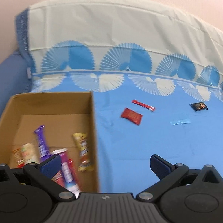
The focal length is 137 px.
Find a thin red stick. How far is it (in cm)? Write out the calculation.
Position in the image: (143, 105)
Endpoints: (132, 100), (155, 110)
Apparent span = √((155 − 132)² + (110 − 100)²) = 25 px
Actual span ≈ 10.6 cm
Distance = focal length × actual span / apparent span = 137 × 10.6 / 25 = 58.1 cm
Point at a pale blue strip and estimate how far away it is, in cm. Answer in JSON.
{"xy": [179, 121], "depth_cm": 52.9}
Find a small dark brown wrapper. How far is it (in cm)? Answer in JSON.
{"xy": [198, 106], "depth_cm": 58.4}
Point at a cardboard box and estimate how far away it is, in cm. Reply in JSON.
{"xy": [93, 128], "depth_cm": 35.1}
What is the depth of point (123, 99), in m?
0.580
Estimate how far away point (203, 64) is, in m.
0.625
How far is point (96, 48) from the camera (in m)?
0.570
